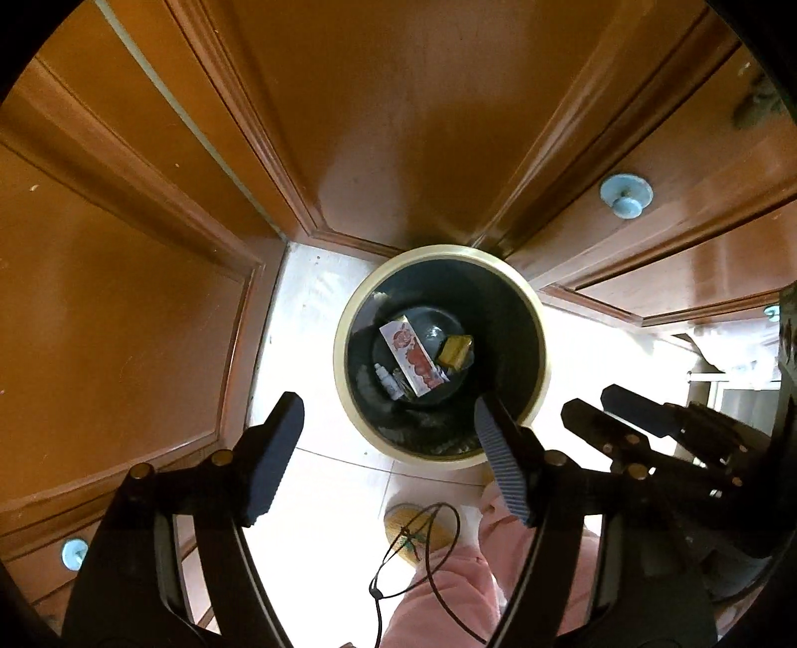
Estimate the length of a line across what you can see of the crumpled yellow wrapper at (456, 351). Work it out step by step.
Actual size ≈ 6.0 cm
Edge pixels: (448, 369), (465, 334)
Size in pixels = √((465 - 448)² + (369 - 334)²) = 39 px
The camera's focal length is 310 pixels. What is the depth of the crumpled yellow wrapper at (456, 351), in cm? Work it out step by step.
Distance = focal length · actual size / size in pixels = 310 · 6.0 / 39 = 47.7 cm
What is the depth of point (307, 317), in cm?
53.3
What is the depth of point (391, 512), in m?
0.49
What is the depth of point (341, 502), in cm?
48.9
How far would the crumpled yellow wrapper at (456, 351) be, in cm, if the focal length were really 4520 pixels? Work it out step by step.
Distance = focal length · actual size / size in pixels = 4520 · 6.0 / 39 = 695.4 cm
